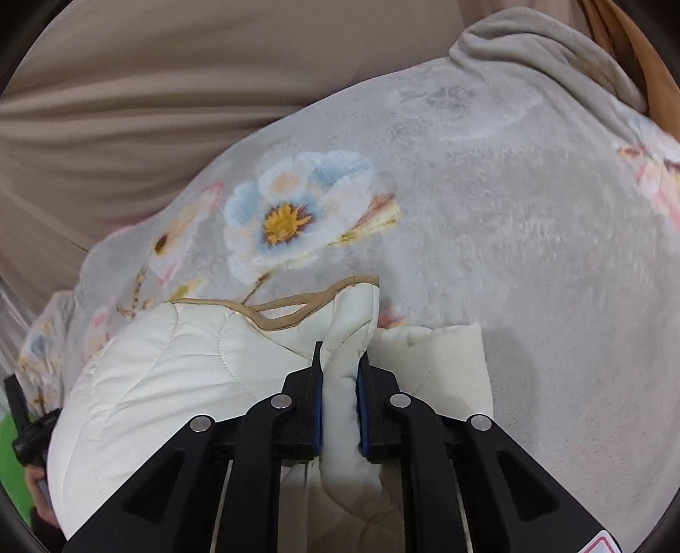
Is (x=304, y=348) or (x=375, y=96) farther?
(x=375, y=96)

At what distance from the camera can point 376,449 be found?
64 millimetres

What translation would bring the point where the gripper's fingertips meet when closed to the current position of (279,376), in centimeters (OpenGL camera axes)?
(-3.7, -1.5, -1.0)

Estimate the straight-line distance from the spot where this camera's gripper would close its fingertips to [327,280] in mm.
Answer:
71

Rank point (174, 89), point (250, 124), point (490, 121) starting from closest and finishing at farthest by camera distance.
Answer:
point (490, 121) < point (174, 89) < point (250, 124)

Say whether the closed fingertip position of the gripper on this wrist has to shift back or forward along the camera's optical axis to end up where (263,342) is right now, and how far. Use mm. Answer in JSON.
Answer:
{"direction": "forward", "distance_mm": 27}

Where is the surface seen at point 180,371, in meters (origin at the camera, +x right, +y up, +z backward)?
(-0.118, -0.063, -0.158)

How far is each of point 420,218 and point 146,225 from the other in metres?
0.54

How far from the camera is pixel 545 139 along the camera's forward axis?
6.72 inches

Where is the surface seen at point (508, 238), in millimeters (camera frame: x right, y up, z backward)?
(110, 30, -147)

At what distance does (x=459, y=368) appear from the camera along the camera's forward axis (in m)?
0.11

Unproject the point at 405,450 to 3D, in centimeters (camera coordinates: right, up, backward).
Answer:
(1.8, -4.7, -6.1)

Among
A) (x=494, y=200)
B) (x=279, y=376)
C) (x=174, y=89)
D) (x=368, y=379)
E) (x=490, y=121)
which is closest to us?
(x=368, y=379)

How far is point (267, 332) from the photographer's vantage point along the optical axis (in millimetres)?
160

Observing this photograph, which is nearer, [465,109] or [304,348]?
[304,348]

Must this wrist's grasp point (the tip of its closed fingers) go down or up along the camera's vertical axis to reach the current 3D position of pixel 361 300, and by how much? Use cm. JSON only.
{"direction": "up", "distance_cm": 2.8}

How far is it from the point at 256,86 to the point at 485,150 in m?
0.35

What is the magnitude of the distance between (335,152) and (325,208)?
84 mm

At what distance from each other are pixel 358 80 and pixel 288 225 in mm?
322

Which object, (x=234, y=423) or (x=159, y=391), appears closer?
(x=234, y=423)

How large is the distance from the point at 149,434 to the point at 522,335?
0.856ft

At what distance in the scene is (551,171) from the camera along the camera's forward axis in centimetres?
15.6

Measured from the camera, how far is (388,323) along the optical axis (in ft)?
0.49

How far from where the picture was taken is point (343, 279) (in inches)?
7.17

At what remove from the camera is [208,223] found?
11.13 inches

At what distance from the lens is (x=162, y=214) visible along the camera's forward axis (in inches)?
16.99

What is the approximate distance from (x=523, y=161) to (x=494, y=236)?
97 millimetres
